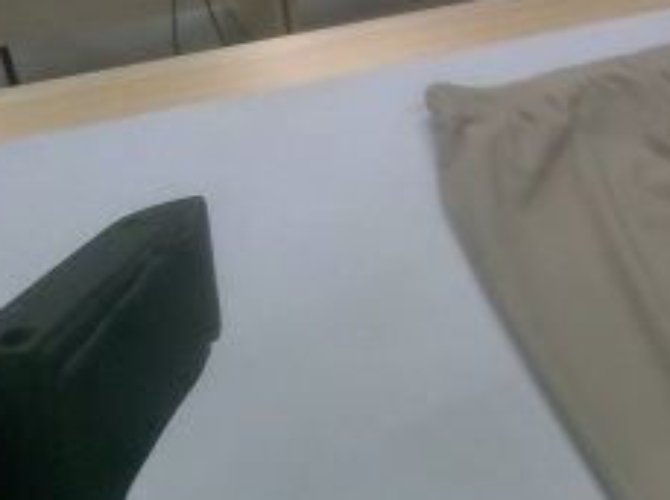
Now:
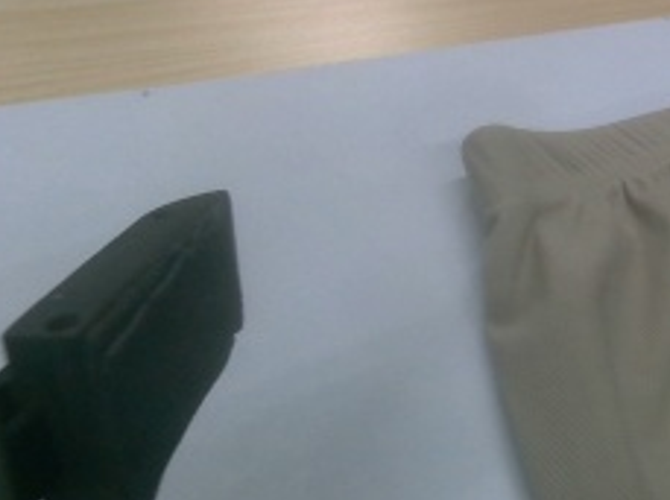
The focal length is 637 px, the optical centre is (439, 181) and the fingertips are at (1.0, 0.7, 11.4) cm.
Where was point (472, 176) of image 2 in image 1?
[433, 114]
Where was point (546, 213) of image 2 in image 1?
[471, 121]
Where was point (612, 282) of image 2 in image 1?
[506, 147]
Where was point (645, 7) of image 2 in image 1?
[560, 28]
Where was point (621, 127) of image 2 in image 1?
[519, 81]
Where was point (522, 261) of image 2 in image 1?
[456, 144]
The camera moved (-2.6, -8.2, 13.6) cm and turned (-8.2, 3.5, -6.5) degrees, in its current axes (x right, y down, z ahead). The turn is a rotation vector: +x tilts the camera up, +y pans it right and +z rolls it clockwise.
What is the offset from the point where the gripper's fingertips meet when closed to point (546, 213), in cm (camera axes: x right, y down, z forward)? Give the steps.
Same point in image 1: (471, 121)
Lens distortion: small
With the camera's turn undone = (471, 121) rotated by (8.2, -3.5, 6.5) degrees = (444, 29)
Parallax in y = 29 − 213 = -184 px
Pixels from centre = 29 − 181 = -152 px
Depth = (focal length × move down − pixels from centre × move ahead) / parallax = (637 × (-8.2) − (-152) × 13.6) / (-184) = (-5223.4 − (-2067.2)) / (-184) = -3156.2 / (-184) = 17.2 cm
Right of the camera = (x − centre x) × depth / focal length = (546 − 439) × 17.2 / 637 = 2.9 cm
Down from the camera = (y − centre y) × depth / focal length = (213 − 181) × 17.2 / 637 = 0.9 cm
Offset = (right, down, depth) − fingertips = (2.9, 0.9, 17.2) − (1.0, 0.7, 11.4) = (1.9, 0.2, 5.8) cm
Between the fingers? no
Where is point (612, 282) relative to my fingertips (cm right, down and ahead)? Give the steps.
Same point in image 1: (506, 147)
Lens distortion: small
With the camera's turn undone = (506, 147) rotated by (8.2, -3.5, 6.5) degrees = (476, 61)
Parallax in y = 61 − 282 = -221 px
Pixels from centre = 61 − 181 = -120 px
Depth = (focal length × move down − pixels from centre × move ahead) / parallax = (637 × (-8.2) − (-120) × 13.6) / (-221) = (-5223.4 − (-1632)) / (-221) = -3591.4 / (-221) = 16.3 cm
Right of the camera = (x − centre x) × depth / focal length = (612 − 439) × 16.3 / 637 = 4.4 cm
Down from the camera = (y − centre y) × depth / focal length = (282 − 181) × 16.3 / 637 = 2.6 cm
Offset = (right, down, depth) − fingertips = (4.4, 2.6, 16.3) − (1.0, 0.7, 11.4) = (3.4, 1.9, 4.9) cm
Between the fingers? no
